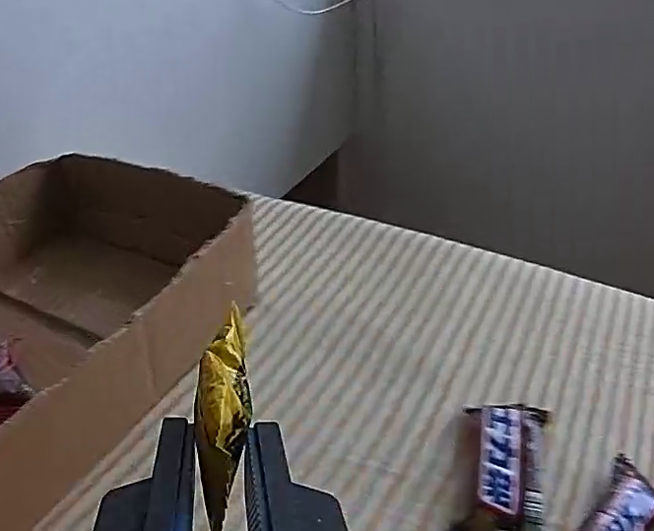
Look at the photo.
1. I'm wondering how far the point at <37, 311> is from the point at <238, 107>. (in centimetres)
33.3 cm
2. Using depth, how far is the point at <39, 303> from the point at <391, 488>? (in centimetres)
22.5 cm
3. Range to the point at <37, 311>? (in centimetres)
32.3 cm
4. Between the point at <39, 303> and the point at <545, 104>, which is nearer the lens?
the point at <39, 303>
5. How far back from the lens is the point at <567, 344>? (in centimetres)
31.6 cm
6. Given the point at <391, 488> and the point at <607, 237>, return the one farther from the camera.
the point at <607, 237>
